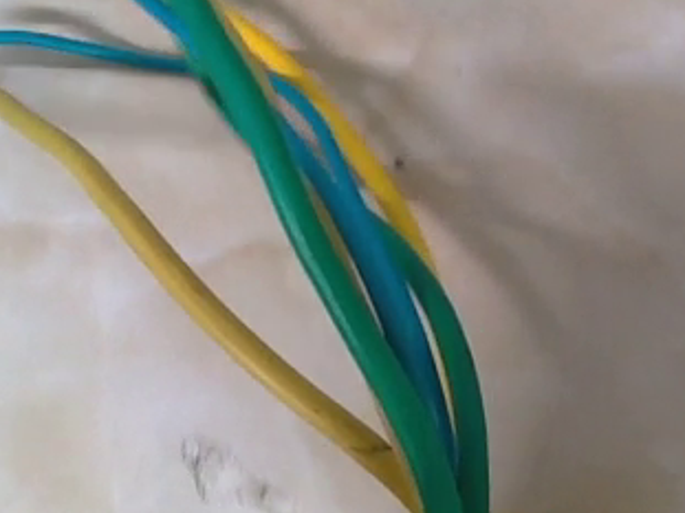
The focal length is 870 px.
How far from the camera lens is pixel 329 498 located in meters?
0.11

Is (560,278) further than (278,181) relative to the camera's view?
Yes

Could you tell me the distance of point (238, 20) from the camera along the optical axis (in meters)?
0.11

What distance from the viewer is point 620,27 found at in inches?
3.73

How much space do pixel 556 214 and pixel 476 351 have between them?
0.02 meters

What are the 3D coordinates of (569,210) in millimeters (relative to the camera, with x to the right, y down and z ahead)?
(26, -5, 97)

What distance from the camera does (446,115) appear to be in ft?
0.34

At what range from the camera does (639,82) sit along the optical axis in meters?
0.09

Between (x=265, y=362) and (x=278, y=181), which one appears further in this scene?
(x=265, y=362)

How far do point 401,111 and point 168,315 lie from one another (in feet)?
0.14

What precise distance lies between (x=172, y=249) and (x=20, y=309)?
2.6 centimetres

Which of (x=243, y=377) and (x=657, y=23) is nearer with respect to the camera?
(x=657, y=23)

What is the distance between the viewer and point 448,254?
0.338 ft

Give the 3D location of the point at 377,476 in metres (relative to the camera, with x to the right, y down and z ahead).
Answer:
(0.004, 0.026, 0.104)

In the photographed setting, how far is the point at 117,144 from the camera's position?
0.401ft

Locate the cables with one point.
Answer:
(313,232)

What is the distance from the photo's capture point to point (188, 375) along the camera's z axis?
0.385 feet

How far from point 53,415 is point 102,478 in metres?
0.01
